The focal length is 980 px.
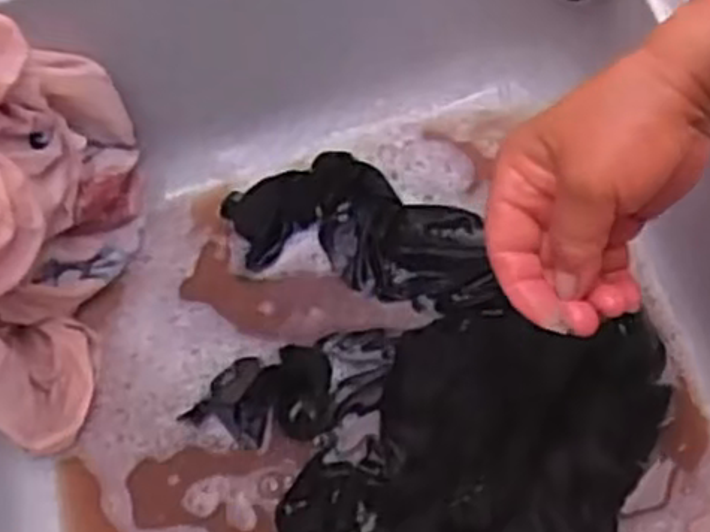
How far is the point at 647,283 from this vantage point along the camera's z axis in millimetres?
611

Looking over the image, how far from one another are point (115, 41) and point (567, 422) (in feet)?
1.16

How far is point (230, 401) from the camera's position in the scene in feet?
2.13

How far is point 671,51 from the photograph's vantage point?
38.5 cm

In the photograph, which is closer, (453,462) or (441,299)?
(453,462)

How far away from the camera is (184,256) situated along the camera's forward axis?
72.0 centimetres

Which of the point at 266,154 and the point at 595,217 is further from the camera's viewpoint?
the point at 266,154

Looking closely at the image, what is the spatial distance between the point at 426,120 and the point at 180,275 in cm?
20.3

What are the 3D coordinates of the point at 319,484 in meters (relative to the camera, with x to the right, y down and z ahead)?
(-0.018, 0.132, 0.606)

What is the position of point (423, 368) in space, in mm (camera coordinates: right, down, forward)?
(44, 62, 596)

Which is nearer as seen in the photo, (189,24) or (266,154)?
(189,24)

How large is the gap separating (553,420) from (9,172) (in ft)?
1.09

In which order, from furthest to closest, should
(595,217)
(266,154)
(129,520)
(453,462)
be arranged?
(266,154) → (129,520) → (453,462) → (595,217)

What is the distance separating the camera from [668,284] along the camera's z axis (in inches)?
23.56

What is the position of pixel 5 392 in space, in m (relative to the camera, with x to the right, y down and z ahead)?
(-0.193, 0.073, 0.620)

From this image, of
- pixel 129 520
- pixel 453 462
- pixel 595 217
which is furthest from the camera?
pixel 129 520

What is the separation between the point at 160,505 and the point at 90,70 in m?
0.27

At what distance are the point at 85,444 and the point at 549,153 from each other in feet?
1.27

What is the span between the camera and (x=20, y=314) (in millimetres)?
663

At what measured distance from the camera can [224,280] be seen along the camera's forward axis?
2.289ft

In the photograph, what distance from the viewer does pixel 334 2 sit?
64.7 centimetres

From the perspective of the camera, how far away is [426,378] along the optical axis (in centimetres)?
58.9

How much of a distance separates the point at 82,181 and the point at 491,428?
29.6cm
